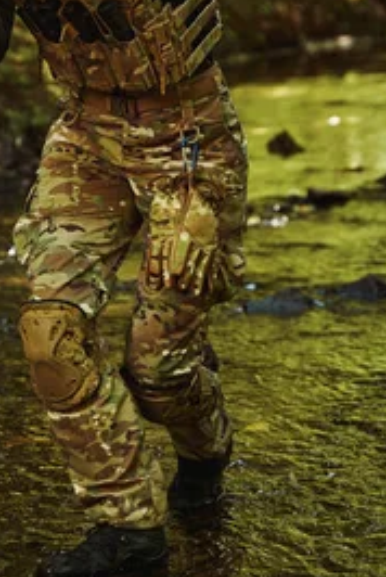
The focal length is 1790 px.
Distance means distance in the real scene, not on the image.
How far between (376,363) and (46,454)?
1.57 meters

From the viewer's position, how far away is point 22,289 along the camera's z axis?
8.40 metres

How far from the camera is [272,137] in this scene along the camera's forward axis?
1331cm

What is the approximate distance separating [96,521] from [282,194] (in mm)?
6586

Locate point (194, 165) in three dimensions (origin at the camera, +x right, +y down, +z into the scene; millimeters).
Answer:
(3, -319, 4642)

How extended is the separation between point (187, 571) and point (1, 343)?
2957 millimetres

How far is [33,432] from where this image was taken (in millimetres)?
5970

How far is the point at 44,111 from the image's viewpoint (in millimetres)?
12771

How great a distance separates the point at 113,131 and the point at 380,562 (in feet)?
4.29

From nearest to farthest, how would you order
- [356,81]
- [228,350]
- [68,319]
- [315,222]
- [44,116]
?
[68,319] → [228,350] → [315,222] → [44,116] → [356,81]

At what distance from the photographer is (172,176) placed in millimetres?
4660

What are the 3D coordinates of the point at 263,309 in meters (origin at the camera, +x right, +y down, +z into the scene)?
(0.31, 0.09, 7.79)

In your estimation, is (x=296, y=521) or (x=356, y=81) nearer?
(x=296, y=521)

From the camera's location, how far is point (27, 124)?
41.1ft

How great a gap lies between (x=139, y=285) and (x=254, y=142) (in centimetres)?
891

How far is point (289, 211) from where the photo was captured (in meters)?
10.4

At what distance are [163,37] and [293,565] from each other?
1.38m

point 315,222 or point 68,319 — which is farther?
point 315,222

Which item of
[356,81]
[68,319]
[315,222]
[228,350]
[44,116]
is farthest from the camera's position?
[356,81]

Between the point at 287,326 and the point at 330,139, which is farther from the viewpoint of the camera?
the point at 330,139

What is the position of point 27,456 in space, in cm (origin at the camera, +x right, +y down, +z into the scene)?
(-53, 53, 567)

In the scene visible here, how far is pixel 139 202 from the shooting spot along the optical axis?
15.5 feet

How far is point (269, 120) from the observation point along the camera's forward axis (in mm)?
14631
